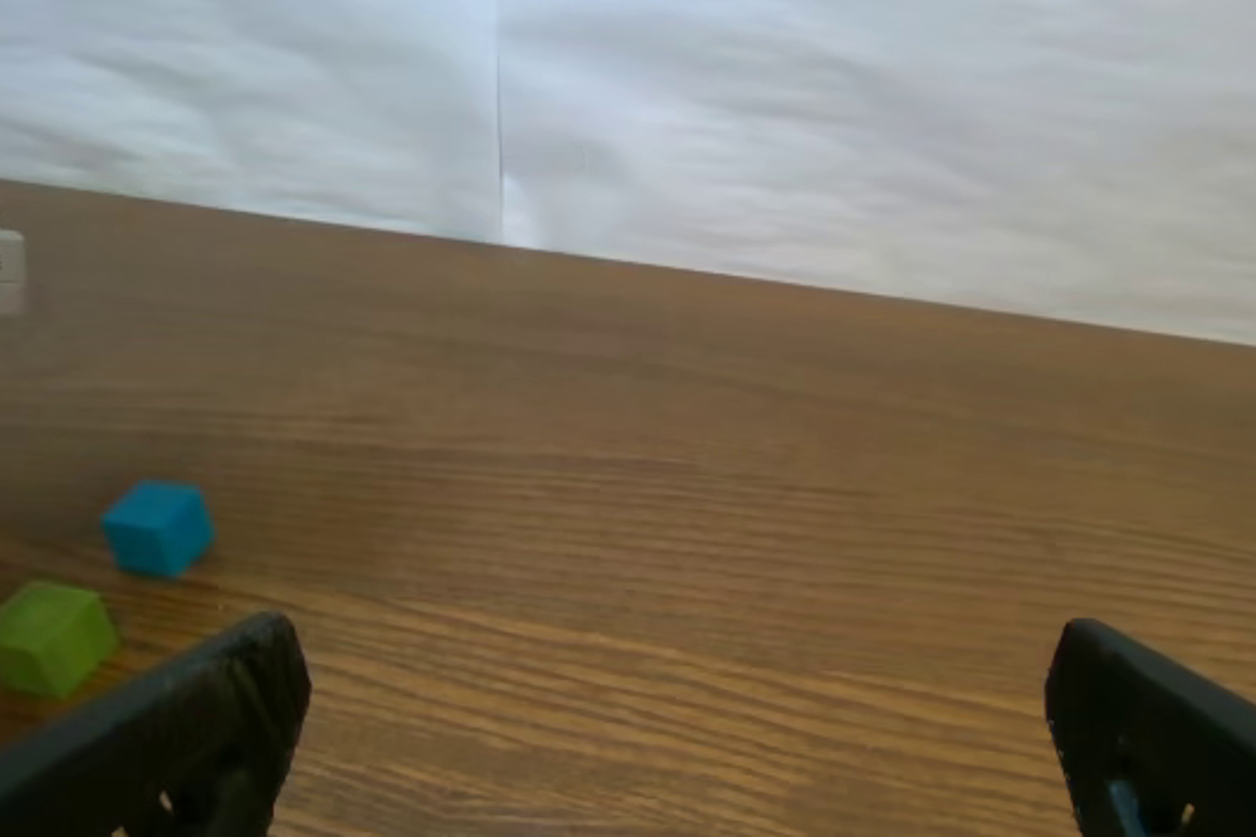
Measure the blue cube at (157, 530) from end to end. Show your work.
True span: about 4.0 cm
Edge pixels: (157, 481), (157, 576)
Span in pixels = 576 - 481 = 95 px
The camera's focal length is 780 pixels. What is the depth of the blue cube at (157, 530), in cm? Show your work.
Distance from the camera = focal length * true span / span in pixels = 780 * 4.0 / 95 = 32.8 cm
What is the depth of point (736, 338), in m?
0.54
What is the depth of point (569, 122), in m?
0.59
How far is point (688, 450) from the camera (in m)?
0.43
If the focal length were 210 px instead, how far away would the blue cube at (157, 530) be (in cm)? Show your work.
Distance from the camera = focal length * true span / span in pixels = 210 * 4.0 / 95 = 8.8 cm
